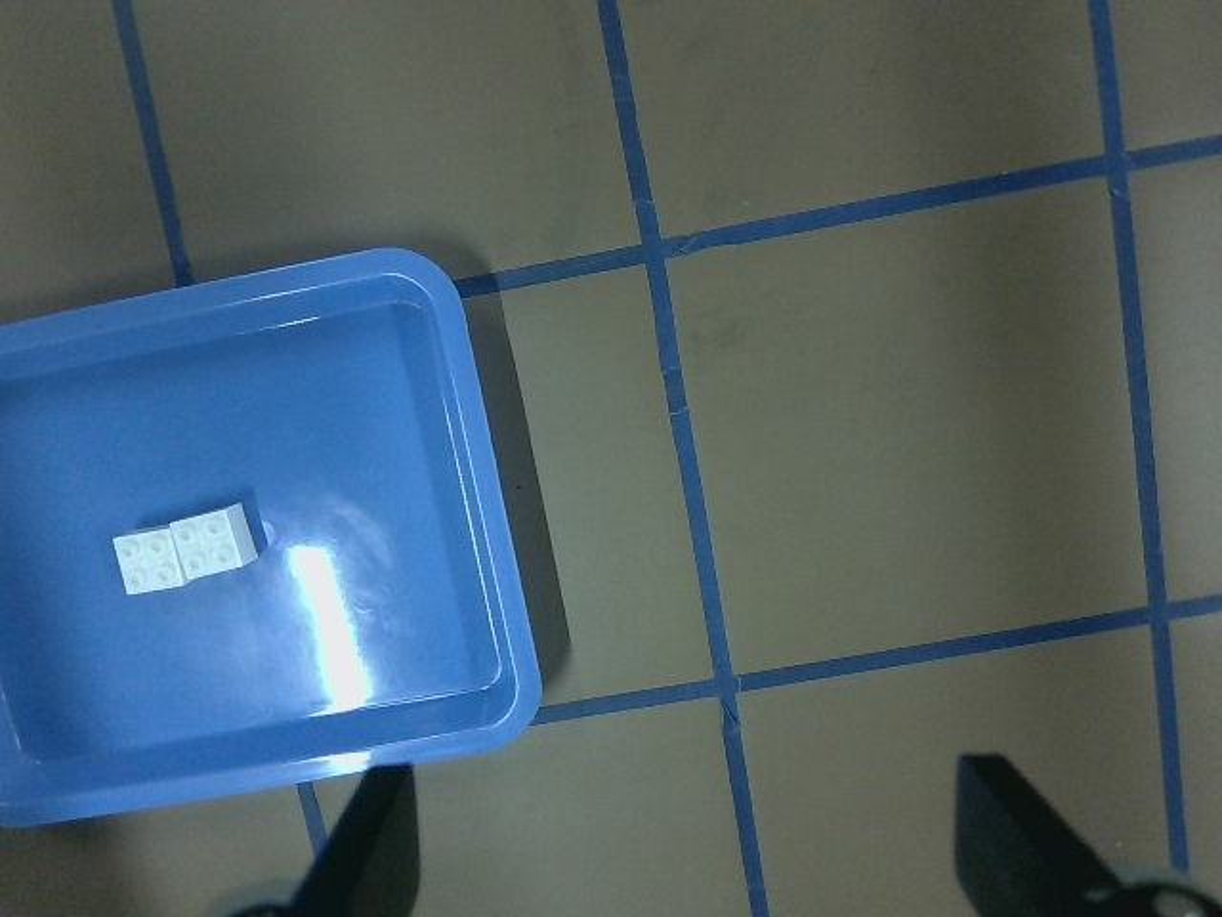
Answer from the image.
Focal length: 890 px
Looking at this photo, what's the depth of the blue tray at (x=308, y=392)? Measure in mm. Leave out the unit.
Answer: 474
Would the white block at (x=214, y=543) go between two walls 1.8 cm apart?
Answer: No
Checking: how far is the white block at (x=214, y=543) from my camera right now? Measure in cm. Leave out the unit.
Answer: 46.8
